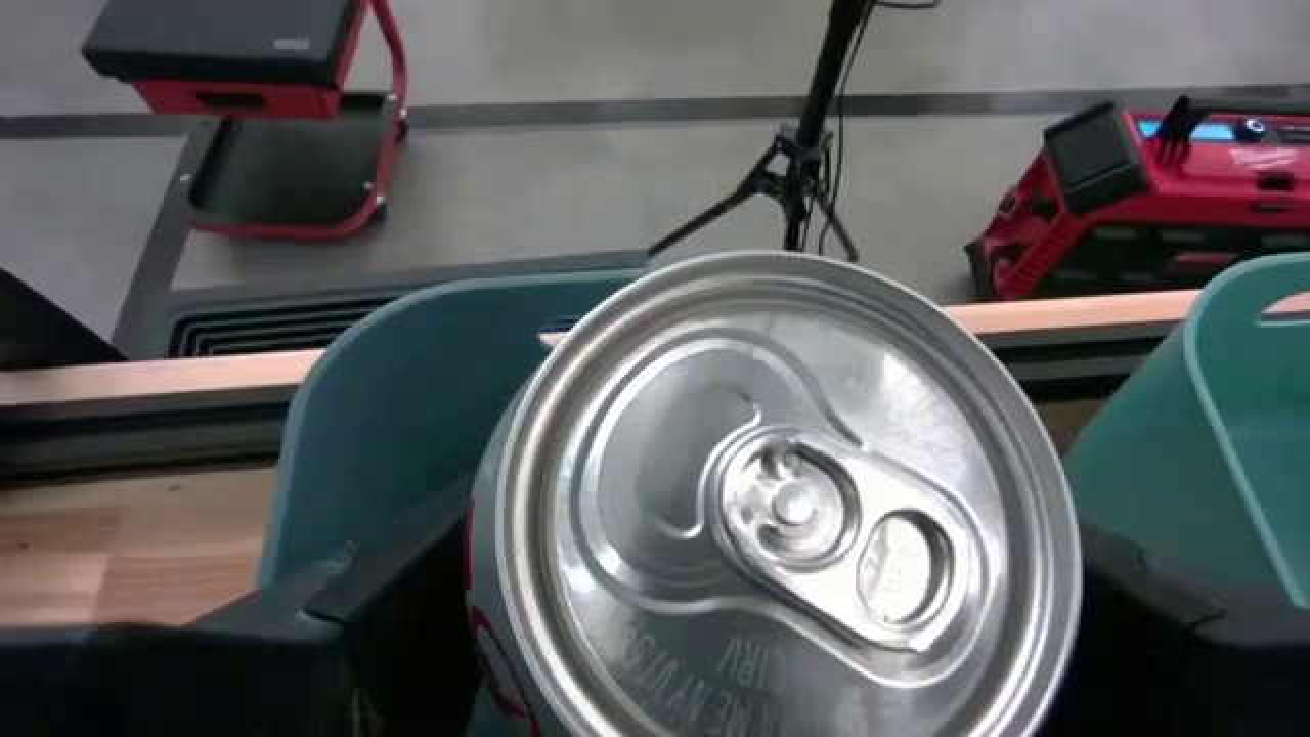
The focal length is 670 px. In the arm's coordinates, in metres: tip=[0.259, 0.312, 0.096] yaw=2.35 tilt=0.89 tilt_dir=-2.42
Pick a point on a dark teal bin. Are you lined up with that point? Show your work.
Dark teal bin: at (412, 385)
Where the gripper would land if lowered vertically: (721, 491)
Gap right in the image: about -0.066 m
Gap up in the image: about 0.037 m
Image right, in the arm's axes = (cos(yaw), sin(yaw)) = (cos(2.35), sin(2.35)) = (-0.703, 0.711)
Image up, in the arm's axes = (-sin(yaw), cos(yaw)) = (-0.711, -0.703)
Move = gap right * image right + gap up * image up = -0.066 * (-0.703, 0.711) + 0.037 * (-0.711, -0.703) = (0.020, -0.073) m
Target = tip + move = (0.259, 0.312) + (0.020, -0.073) = (0.279, 0.239) m
Distance to move = sqrt(0.020^2 + (-0.073)^2) = 0.076 m
Lined up (within 0.02 m)? 0.076 >= 0.02, so no
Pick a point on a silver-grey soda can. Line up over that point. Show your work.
Silver-grey soda can: at (774, 561)
Where the gripper would land if lowered vertically: (721, 491)
Gap right in the image: about -0.001 m
Gap up in the image: about -0.023 m
Image right, in the arm's axes = (cos(yaw), sin(yaw)) = (cos(2.35), sin(2.35)) = (-0.703, 0.711)
Image up, in the arm's axes = (-sin(yaw), cos(yaw)) = (-0.711, -0.703)
Move = gap right * image right + gap up * image up = -0.001 * (-0.703, 0.711) + (-0.023) * (-0.711, -0.703) = (0.017, 0.015) m
Target = tip + move = (0.259, 0.312) + (0.017, 0.015) = (0.276, 0.327) m
Distance to move = sqrt(0.017^2 + 0.015^2) = 0.023 m
Already lined up (within 0.02 m)? 0.023 >= 0.02, so no
